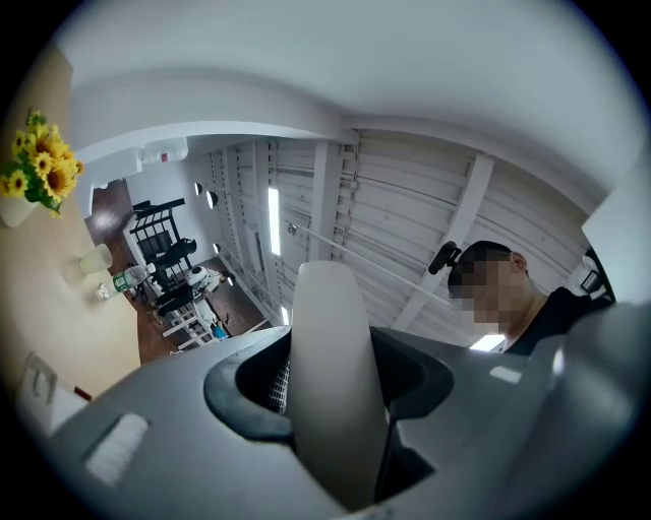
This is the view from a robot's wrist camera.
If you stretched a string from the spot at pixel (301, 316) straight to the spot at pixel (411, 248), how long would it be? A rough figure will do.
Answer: 1991 mm.
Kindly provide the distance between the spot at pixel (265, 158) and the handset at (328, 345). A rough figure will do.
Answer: 3696 mm.
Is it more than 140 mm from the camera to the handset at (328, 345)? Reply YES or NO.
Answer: NO.
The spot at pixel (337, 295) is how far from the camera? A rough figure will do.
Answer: 110 mm.
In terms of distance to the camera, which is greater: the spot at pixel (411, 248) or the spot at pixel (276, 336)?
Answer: The spot at pixel (411, 248).
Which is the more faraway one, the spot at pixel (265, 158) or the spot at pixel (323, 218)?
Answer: The spot at pixel (265, 158).
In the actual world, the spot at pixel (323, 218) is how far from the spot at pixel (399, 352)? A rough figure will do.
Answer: 2119 mm.
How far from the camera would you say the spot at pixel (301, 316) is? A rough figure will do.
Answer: 102 mm.
